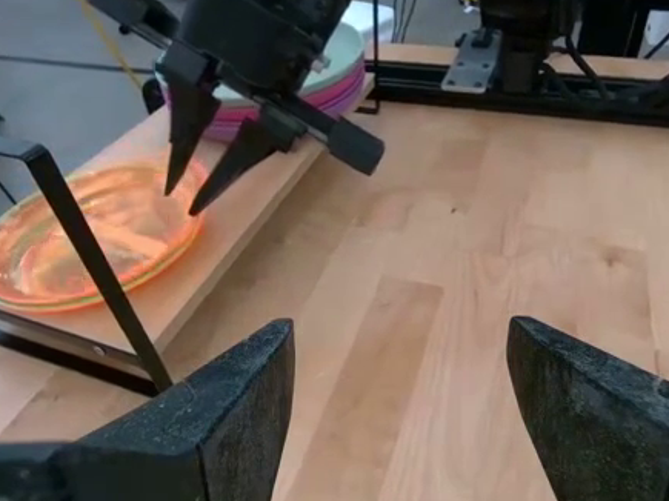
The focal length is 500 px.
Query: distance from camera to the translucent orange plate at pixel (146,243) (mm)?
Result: I'd estimate 362 mm.
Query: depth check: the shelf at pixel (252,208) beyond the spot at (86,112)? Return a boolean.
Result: False
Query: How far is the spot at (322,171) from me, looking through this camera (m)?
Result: 0.507 m, roughly.
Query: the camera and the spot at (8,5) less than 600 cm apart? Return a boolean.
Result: True
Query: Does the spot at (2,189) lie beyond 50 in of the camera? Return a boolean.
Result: True
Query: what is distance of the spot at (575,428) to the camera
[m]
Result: 0.077 m from the camera.
